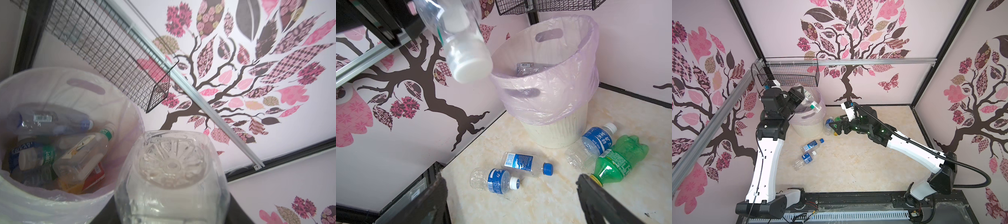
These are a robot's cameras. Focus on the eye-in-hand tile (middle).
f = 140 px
- What's the lateral misalignment of the blue-labelled white-capped bottle at (x=596, y=141) relative to the jaws?
- 22.9 cm to the right.
- What's the lateral misalignment of the green Sprite bottle at (x=616, y=160) relative to the jaws?
- 25.1 cm to the right.
- What's the lateral misalignment of the blue label at (x=494, y=179) relative to the jaws?
- 4.9 cm to the left.
- What's the lateral misalignment of the blue-capped bottle at (x=522, y=162) relative to the jaws?
- 3.7 cm to the right.
